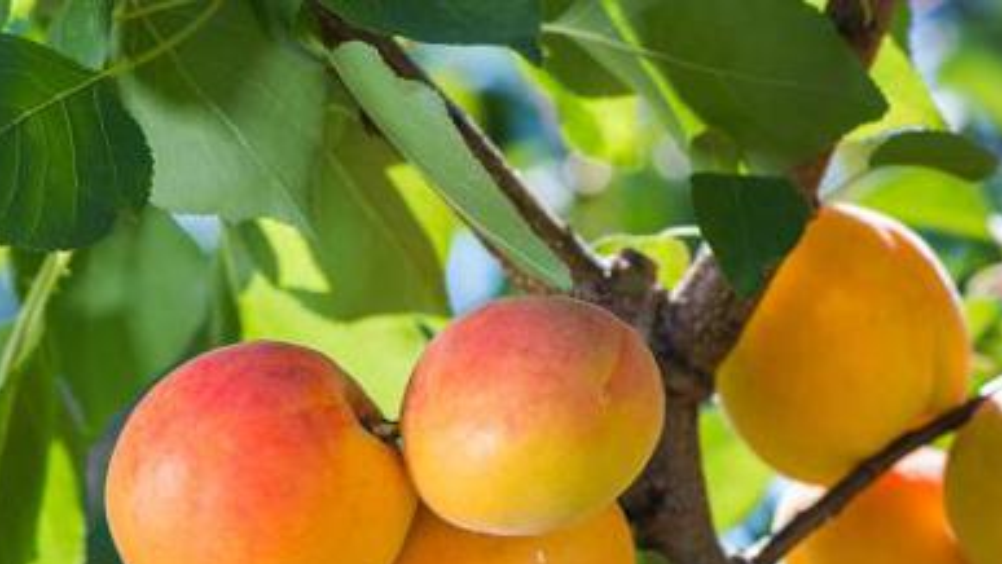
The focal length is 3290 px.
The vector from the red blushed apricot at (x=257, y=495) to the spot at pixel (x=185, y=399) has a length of 0.9 inches.
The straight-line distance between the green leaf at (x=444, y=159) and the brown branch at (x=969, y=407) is 6.9 inches.
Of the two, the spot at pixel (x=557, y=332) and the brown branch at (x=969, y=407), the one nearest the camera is the spot at pixel (x=557, y=332).
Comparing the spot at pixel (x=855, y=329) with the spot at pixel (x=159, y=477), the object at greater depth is the spot at pixel (x=855, y=329).
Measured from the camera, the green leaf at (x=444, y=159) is 20.7 inches away.
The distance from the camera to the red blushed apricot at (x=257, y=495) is 20.7 inches.
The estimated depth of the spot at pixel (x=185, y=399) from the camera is 21.0 inches.
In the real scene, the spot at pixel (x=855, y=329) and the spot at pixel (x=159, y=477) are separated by 6.8 inches, point to point.
